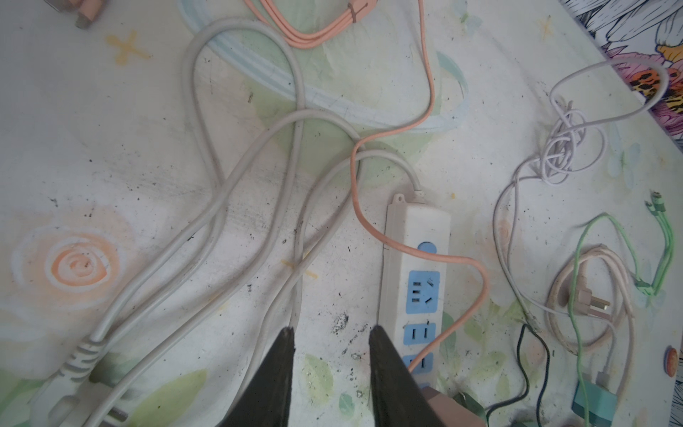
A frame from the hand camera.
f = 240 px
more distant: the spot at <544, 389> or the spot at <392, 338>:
the spot at <544, 389>
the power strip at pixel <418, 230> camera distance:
205 mm
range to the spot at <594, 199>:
360 mm
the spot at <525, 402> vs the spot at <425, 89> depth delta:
53 mm
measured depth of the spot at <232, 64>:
181 mm
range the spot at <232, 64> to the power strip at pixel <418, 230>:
191 mm
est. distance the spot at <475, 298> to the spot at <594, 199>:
272 mm
